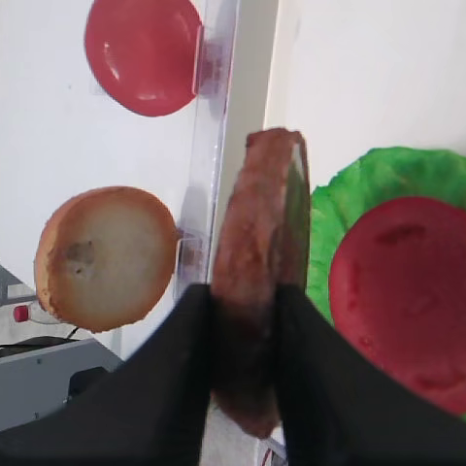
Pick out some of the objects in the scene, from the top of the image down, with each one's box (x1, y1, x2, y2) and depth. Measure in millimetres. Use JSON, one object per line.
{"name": "red toy tomato slice", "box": [84, 0, 201, 116], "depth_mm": 268}
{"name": "clear plastic holder", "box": [174, 0, 240, 300], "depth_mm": 283}

